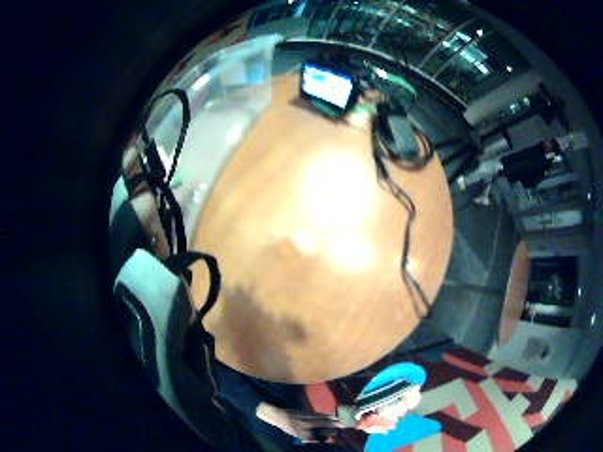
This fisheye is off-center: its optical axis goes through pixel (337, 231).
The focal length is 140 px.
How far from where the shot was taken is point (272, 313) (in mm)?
196

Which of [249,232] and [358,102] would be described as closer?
[249,232]

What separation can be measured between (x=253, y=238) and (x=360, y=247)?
17.9 cm

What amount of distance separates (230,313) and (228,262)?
0.291 ft

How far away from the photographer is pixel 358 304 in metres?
0.227

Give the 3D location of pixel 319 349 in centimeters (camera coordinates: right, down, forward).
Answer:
(-3.2, 21.1, 20.4)

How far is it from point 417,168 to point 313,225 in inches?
10.96

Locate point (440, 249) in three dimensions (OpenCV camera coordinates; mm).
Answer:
(232, 42, 278)

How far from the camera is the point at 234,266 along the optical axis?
195 mm

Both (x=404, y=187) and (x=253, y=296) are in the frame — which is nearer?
(x=253, y=296)

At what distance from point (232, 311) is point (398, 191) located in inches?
14.93

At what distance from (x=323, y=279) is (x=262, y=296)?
0.102 metres

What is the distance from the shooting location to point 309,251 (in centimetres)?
22.4

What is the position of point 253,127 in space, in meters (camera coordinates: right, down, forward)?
(-0.181, -0.225, 0.231)

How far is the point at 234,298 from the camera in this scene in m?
0.186

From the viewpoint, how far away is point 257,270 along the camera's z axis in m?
0.202

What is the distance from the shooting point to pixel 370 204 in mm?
258

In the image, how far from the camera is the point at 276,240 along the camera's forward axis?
215 mm

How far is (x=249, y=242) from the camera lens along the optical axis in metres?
0.206

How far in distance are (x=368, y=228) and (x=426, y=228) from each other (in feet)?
0.462

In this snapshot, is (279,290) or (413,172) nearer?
(279,290)
